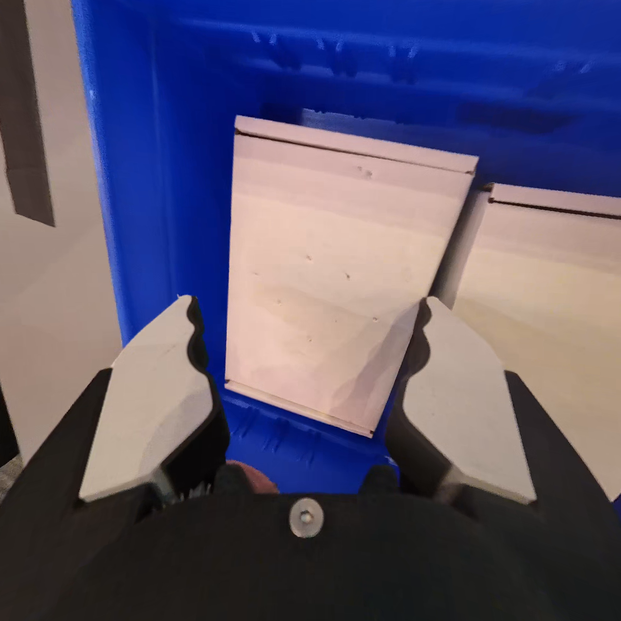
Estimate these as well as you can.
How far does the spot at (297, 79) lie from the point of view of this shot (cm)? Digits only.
13.1
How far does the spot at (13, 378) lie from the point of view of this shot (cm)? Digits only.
40.8
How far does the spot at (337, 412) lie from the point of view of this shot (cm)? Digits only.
17.9
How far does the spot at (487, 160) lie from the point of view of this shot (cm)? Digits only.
15.3
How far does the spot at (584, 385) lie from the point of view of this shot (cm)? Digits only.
13.1
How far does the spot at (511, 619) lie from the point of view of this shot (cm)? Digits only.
3.8
